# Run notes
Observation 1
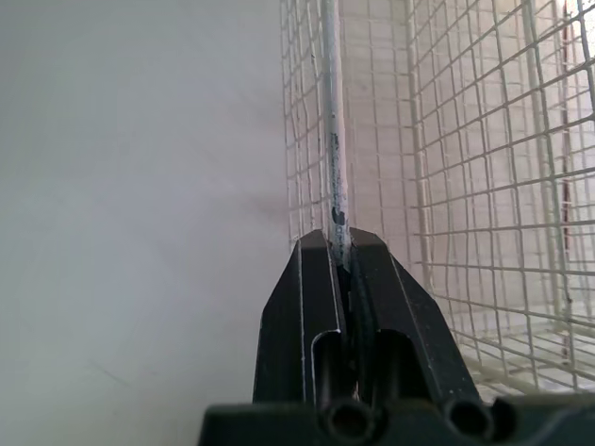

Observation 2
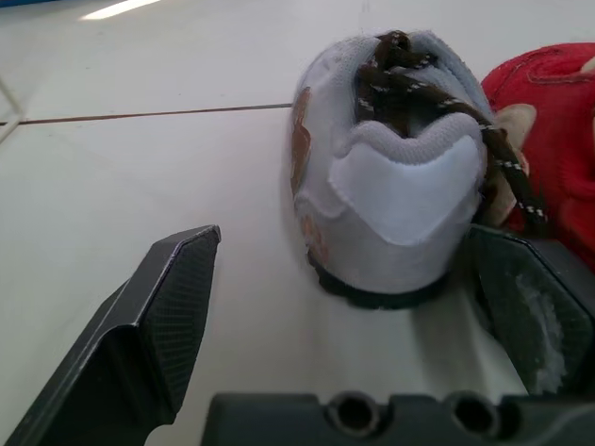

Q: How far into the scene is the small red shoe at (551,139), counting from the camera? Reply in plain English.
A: Around 9.4 centimetres.
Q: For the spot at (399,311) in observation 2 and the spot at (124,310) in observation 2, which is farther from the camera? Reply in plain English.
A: The spot at (399,311) in observation 2 is deeper.
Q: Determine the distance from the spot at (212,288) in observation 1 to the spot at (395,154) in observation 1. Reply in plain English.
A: Around 12.0 centimetres, point to point.
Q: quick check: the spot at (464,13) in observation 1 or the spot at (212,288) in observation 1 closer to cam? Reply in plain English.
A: The spot at (212,288) in observation 1, by the look of it.
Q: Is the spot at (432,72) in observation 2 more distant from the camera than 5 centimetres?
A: yes
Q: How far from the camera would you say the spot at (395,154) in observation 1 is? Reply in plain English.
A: Estimated at 20.3 centimetres.
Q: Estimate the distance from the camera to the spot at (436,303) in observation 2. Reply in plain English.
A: Roughly 11.2 centimetres from the viewpoint.
